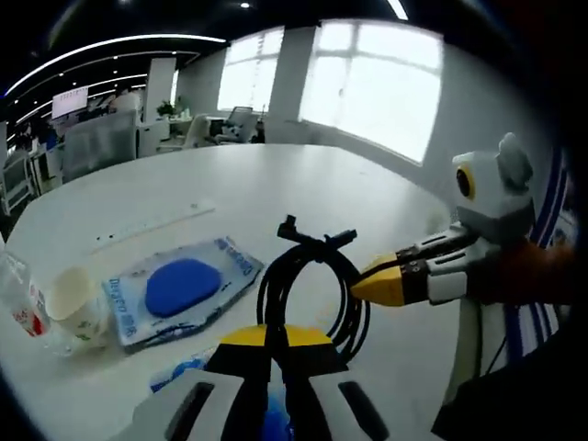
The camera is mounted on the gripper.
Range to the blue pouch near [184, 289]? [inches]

I'd estimate 8.6 inches.

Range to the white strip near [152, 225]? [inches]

I'd estimate 12.8 inches.

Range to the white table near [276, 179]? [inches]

I'd estimate 22.7 inches.

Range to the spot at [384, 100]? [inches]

I'd estimate 64.0 inches.

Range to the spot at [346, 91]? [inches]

I'd estimate 74.7 inches.

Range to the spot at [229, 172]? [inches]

I'd estimate 23.0 inches.

